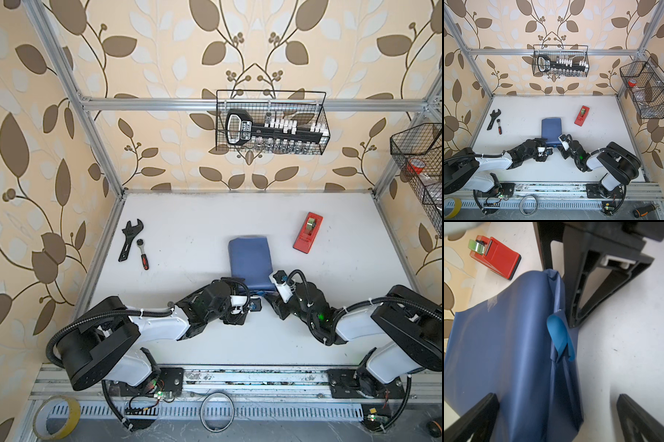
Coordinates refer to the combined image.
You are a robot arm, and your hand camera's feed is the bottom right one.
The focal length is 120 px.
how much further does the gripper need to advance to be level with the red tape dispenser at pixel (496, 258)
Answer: Around 0.243 meters.
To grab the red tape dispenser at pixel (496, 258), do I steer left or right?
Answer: Left.
